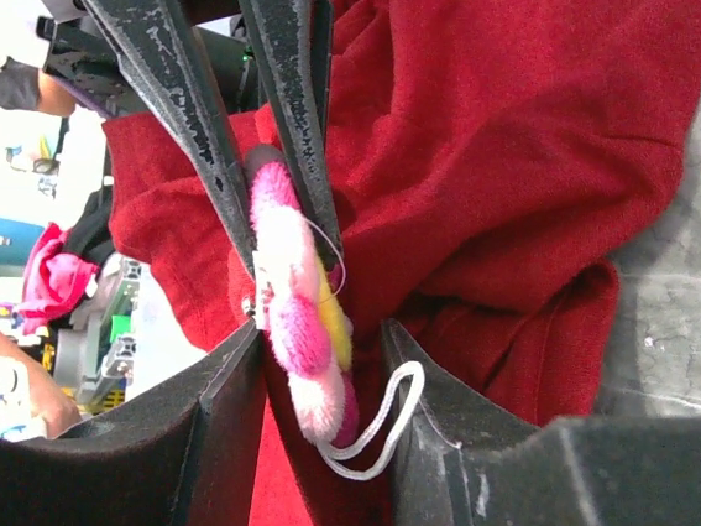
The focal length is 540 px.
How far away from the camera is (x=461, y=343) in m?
0.154

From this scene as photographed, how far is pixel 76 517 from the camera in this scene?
4.9 cm

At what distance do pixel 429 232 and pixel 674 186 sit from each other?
5.9cm

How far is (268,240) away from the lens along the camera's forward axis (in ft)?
0.337

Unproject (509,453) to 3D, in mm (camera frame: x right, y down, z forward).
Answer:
(12, 15, 42)

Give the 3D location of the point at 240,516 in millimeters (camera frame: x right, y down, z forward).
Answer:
(-22, 51, 108)

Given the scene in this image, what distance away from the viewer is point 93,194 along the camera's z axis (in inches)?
40.67

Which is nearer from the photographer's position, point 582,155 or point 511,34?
point 582,155

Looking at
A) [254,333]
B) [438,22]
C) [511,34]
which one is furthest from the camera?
[438,22]

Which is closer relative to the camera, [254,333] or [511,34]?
[254,333]

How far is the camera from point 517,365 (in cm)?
14.2

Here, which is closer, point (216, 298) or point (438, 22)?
point (438, 22)

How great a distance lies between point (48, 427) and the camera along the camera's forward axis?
72.9 cm

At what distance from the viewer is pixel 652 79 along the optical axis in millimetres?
130

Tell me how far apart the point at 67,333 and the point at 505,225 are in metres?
1.040

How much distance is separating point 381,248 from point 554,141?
5.1cm

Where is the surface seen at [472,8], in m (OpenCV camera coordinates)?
(0.043, -0.091, 0.190)

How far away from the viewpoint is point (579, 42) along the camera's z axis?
15.0 centimetres

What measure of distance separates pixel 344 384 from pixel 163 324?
55.5 cm

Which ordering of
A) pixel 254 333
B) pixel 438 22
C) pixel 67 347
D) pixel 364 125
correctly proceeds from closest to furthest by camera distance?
pixel 254 333 < pixel 438 22 < pixel 364 125 < pixel 67 347

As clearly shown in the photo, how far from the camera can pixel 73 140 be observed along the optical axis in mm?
2648

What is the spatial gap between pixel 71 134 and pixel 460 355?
9.892 ft
